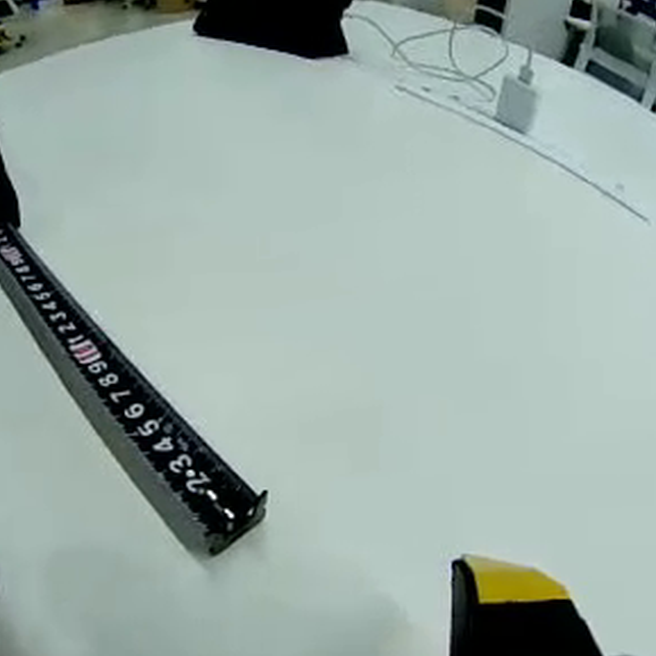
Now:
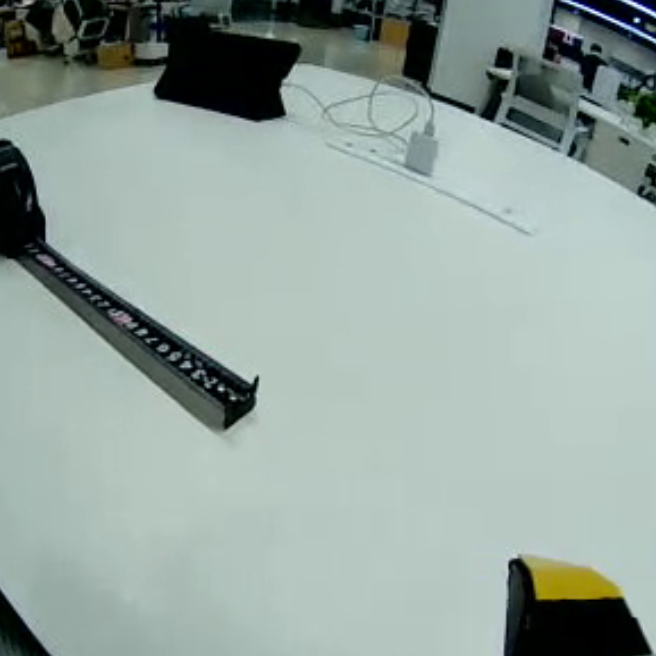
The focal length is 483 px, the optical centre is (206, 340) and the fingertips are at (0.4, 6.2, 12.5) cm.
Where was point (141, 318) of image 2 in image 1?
[106, 346]
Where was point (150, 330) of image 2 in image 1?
[113, 364]
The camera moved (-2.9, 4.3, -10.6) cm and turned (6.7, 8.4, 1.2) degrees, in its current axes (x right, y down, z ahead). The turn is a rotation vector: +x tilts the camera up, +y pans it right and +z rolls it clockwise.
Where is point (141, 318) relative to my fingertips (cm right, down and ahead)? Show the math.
Same point in image 1: (106, 346)
Lens distortion: small
Without the rotation = (106, 346) rotated by (-6.7, -8.4, -1.2) degrees = (29, 407)
Shift in x = 29 − 141 = -112 px
Pixels from centre = 29 − 206 = -177 px
Depth = (focal length × move right − pixels from centre × move ahead) ÷ shift = (483 × (-2.9) − (-177) × (-10.6)) ÷ (-112) = (-1400.7 − 1876.2) ÷ (-112) = -3276.9 ÷ (-112) = 29.3 cm
Right of the camera = (x − centre x) × depth ÷ focal length = (141 − 206) × 29.3 ÷ 483 = -3.9 cm
Down from the camera = (y − centre y) × depth ÷ focal length = (318 − 340) × 29.3 ÷ 483 = -1.3 cm
Offset = (right, down, depth) − fingertips = (-3.9, -1.3, 29.3) − (0.4, 6.2, 12.5) = (-4.3, -7.5, 16.8) cm
Would the fingertips close on that exact spot? no
